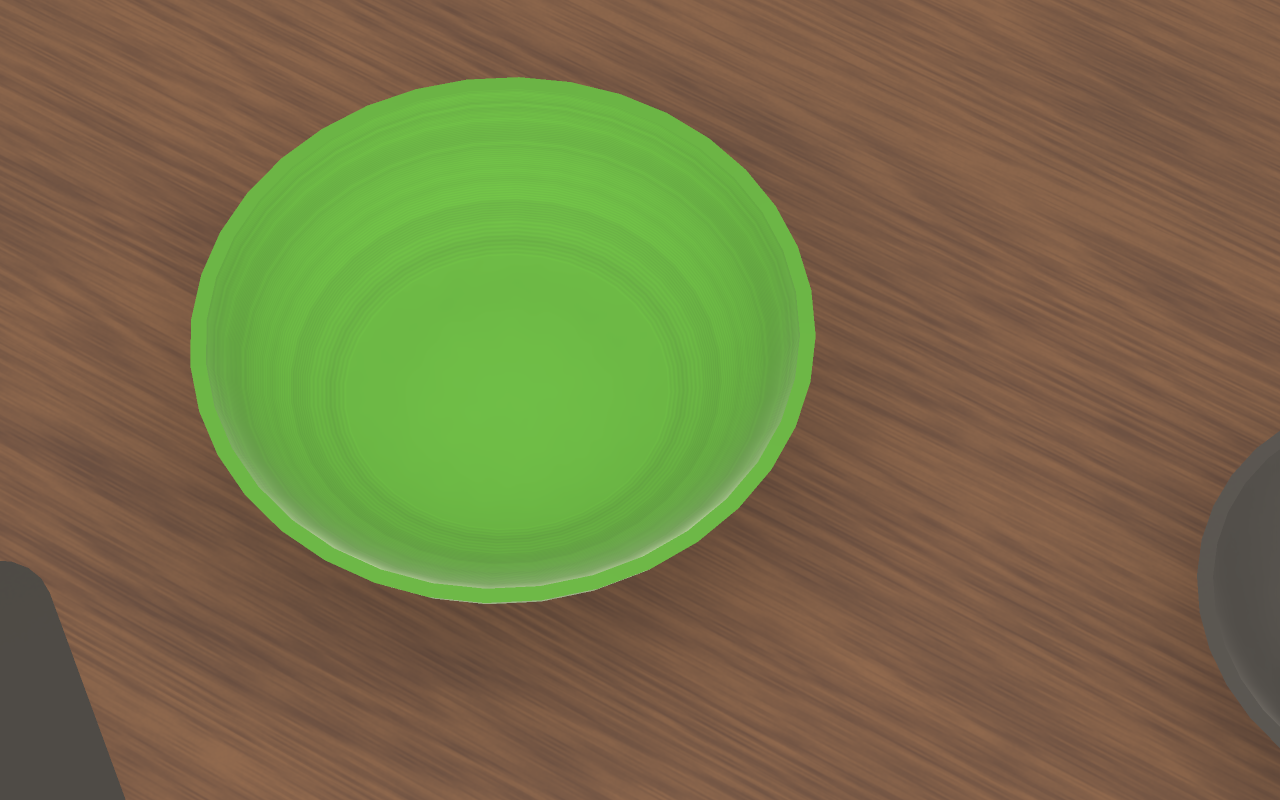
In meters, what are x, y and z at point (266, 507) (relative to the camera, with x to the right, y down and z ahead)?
(-0.070, 0.020, 0.649)

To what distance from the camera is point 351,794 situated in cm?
64.7

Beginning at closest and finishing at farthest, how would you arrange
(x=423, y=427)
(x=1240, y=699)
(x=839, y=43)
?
(x=1240, y=699)
(x=423, y=427)
(x=839, y=43)

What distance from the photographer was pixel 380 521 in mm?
669

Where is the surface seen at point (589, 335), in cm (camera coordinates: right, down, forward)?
(-1.0, -1.3, 69.5)

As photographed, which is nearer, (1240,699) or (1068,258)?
(1240,699)

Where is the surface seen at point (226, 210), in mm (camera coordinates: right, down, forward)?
(-85, -39, 716)

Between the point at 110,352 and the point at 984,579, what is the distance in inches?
7.10

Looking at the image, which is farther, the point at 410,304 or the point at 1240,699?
the point at 410,304

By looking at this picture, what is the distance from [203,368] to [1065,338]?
172mm

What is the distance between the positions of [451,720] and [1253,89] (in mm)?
221

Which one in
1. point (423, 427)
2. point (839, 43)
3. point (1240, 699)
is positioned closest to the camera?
point (1240, 699)

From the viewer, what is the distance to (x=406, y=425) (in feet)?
2.245

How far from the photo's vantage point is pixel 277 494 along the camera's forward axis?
65.8cm

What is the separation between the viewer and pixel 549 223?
2.318 feet

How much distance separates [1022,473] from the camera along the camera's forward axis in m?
0.682

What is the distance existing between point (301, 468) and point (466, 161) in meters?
0.076

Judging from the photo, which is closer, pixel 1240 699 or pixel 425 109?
pixel 1240 699

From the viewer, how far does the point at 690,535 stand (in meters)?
0.645

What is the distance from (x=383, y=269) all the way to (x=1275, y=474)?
18.1 centimetres

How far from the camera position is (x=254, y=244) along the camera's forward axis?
0.686m

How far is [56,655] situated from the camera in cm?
66.2

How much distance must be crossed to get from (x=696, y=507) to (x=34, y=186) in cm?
16.2
